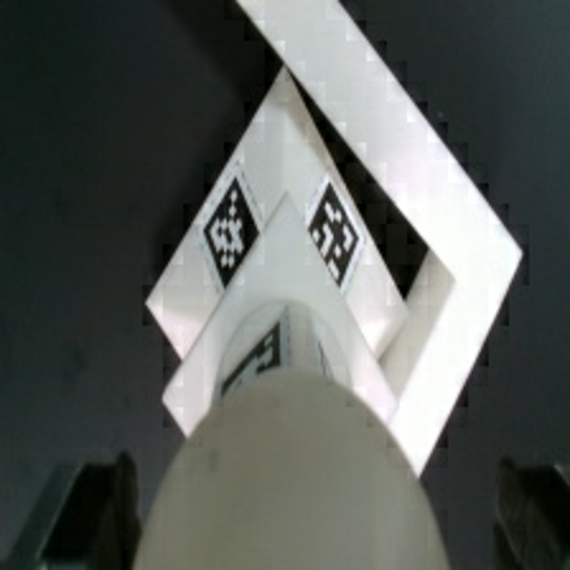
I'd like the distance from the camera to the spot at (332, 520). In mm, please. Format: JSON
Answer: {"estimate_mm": 63}
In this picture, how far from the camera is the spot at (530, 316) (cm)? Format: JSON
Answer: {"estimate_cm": 19.8}
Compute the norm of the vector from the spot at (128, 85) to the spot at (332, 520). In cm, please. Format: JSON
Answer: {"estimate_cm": 15.3}
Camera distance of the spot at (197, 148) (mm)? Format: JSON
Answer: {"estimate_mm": 180}
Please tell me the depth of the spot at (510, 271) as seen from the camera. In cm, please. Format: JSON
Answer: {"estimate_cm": 16.4}
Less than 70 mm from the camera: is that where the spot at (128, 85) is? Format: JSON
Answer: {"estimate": false}
